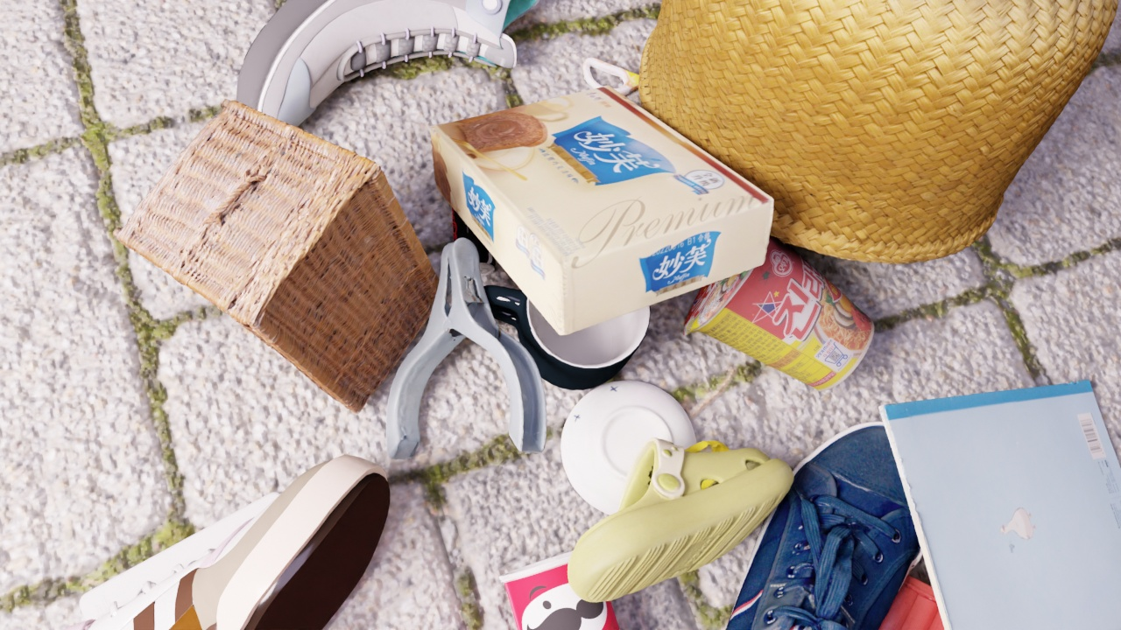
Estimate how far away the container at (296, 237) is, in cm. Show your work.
Opposite edges: (181, 153), (419, 329)
Physical span across the view: about 19.4 cm
Span in the image = sqrt((419 - 181)^2 + (329 - 153)^2) = 296 px
Focal length: about 800 px
Distance from the camera = focal length * physical span / span in the image = 800 * 19.4 / 296 = 52.4 cm
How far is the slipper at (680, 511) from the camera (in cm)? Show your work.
Opposite edges: (572, 588), (791, 469)
Physical span across the view: about 16.8 cm
Span in the image = sqrt((791 - 572)^2 + (588 - 469)^2) = 249 px
Distance from the camera = focal length * physical span / span in the image = 800 * 16.8 / 249 = 54.0 cm
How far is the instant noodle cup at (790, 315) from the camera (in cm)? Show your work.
Opposite edges: (700, 289), (862, 358)
Physical span across the view: about 13.3 cm
Span in the image = sqrt((862 - 700)^2 + (358 - 289)^2) = 176 px
Distance from the camera = focal length * physical span / span in the image = 800 * 13.3 / 176 = 60.5 cm
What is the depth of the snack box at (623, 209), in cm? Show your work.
Opposite edges: (432, 130), (765, 256)
Physical span across the view: about 24.4 cm
Span in the image = sqrt((765 - 432)^2 + (256 - 130)^2) = 356 px
Distance from the camera = focal length * physical span / span in the image = 800 * 24.4 / 356 = 54.8 cm
